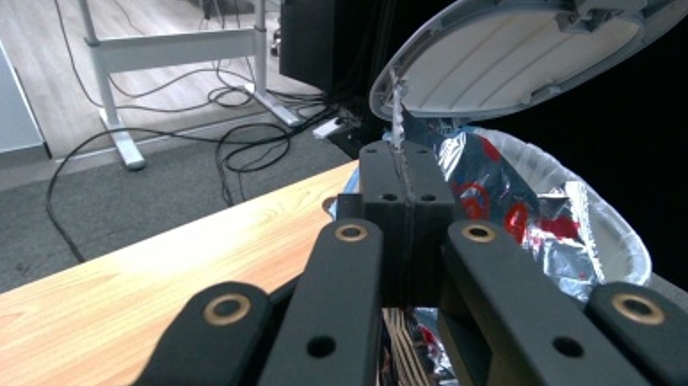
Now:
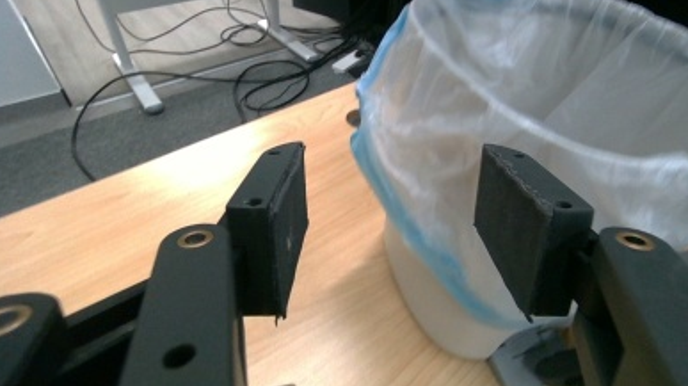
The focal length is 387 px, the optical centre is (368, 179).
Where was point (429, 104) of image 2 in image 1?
hidden
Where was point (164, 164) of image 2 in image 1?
[153, 245]
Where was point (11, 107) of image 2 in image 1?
out of view
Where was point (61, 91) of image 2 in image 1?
[43, 144]
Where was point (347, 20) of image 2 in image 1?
[330, 90]
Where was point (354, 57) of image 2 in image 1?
[334, 125]
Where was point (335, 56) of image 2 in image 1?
[316, 122]
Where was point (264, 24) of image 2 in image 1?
[250, 87]
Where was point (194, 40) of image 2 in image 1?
[182, 99]
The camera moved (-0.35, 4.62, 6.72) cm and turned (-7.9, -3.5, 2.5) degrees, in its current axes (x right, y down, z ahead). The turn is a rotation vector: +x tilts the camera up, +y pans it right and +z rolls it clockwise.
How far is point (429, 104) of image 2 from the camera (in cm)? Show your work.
Same point in image 1: hidden, so can't triangulate
Depth ≈ 21.1 cm
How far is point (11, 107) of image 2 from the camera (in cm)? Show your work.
Same point in image 1: out of view, so can't triangulate
Depth ≈ 137.9 cm
